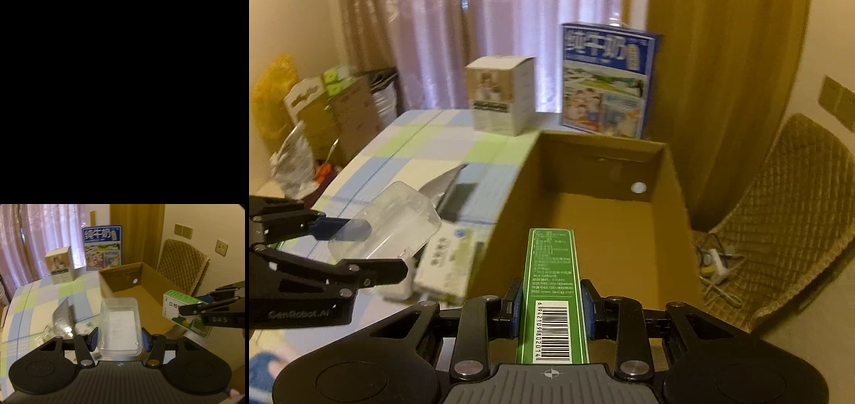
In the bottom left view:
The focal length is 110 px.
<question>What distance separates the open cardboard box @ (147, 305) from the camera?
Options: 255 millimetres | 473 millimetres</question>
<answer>473 millimetres</answer>
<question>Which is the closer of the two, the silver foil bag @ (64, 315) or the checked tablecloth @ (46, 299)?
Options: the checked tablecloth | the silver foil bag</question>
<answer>the silver foil bag</answer>
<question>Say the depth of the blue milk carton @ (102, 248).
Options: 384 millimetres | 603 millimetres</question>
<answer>603 millimetres</answer>
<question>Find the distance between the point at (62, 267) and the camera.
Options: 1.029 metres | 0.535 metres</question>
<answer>0.535 metres</answer>
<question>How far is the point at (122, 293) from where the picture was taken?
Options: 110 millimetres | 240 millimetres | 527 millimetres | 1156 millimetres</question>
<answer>527 millimetres</answer>
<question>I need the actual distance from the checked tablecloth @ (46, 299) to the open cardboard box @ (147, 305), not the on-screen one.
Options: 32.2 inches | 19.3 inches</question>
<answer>19.3 inches</answer>
